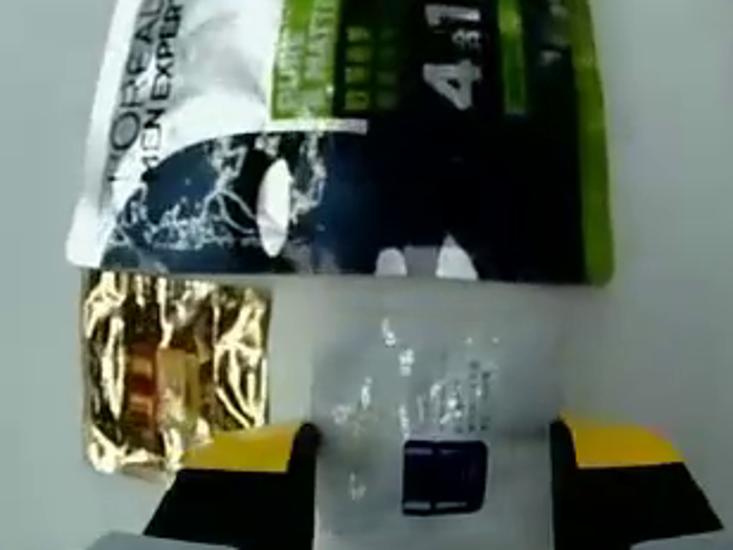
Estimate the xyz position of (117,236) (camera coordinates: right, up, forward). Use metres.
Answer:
(-0.076, 0.009, 0.141)

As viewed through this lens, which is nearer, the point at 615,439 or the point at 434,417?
the point at 615,439

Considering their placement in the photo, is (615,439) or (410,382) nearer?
(615,439)

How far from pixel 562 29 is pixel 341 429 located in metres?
0.133

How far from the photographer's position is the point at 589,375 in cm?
12.9

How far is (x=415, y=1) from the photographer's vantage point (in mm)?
133

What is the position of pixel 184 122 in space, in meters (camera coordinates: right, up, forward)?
(-0.055, 0.044, 0.139)

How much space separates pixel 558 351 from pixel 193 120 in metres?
0.123

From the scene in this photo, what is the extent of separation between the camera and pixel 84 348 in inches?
5.59

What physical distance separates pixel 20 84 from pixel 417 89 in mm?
150

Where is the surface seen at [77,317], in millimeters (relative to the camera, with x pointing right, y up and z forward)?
(-93, -16, 142)

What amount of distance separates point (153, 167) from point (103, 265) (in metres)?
0.034

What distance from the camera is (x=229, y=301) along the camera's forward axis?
13.8 cm

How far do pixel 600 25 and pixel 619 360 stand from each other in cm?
10.3

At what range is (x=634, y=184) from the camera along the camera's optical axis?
0.424ft

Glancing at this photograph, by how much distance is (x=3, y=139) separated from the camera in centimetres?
14.8

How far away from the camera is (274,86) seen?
0.136 m

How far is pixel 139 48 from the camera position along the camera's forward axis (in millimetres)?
142

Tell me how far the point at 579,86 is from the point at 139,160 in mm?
134

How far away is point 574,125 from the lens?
129 millimetres
